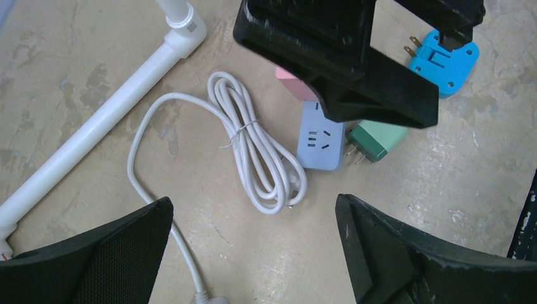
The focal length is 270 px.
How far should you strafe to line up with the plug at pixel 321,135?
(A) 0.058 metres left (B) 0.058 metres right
B
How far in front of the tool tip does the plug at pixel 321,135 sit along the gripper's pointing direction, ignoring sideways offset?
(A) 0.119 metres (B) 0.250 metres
A
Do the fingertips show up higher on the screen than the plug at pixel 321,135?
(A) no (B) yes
A
